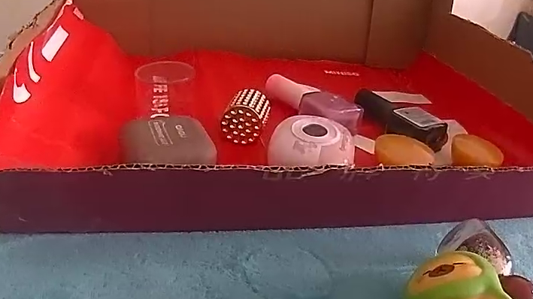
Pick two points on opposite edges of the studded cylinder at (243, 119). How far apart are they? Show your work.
Physical size ≈ 3.7 cm
Edge pixels: (235, 144), (255, 88)
Size in pixels = √((255 − 235)² + (144 − 88)²) = 59 px
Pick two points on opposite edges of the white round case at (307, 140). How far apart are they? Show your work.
Physical size ≈ 4.5 cm
Edge pixels: (268, 140), (352, 140)
Size in pixels = 352 − 268 = 84 px
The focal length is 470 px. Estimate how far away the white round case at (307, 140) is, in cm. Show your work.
Depth = focal length × physical size ÷ size in pixels = 470 × 4.5 ÷ 84 = 25.2 cm
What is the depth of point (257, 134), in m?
0.27
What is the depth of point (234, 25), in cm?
40.6
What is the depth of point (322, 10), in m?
0.41
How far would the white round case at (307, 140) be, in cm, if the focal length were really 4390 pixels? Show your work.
Depth = focal length × physical size ÷ size in pixels = 4390 × 4.5 ÷ 84 = 235.2 cm
